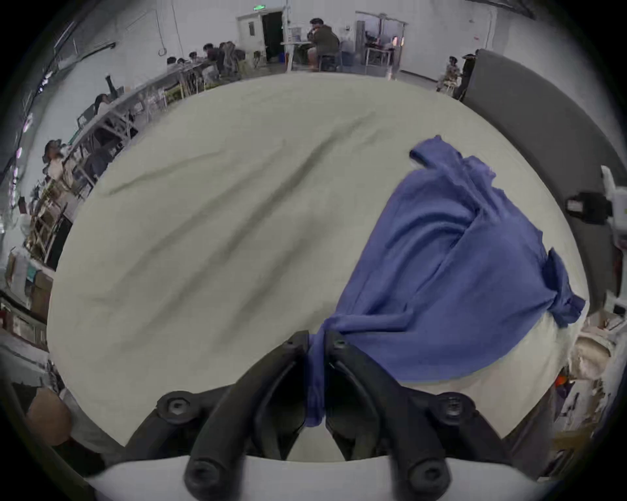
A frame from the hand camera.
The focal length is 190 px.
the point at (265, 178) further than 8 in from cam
yes
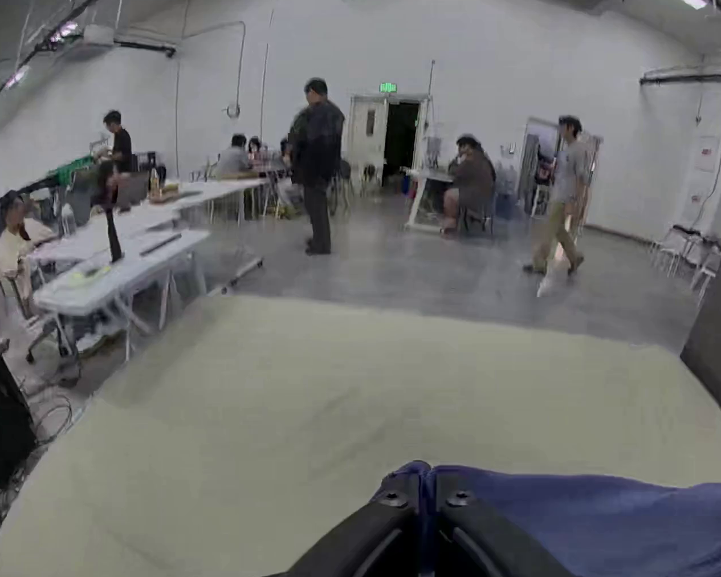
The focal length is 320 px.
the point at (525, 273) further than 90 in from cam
yes
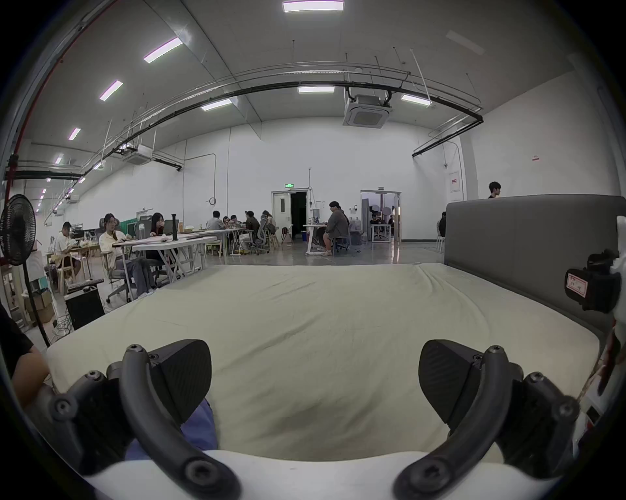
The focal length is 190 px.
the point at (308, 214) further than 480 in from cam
no
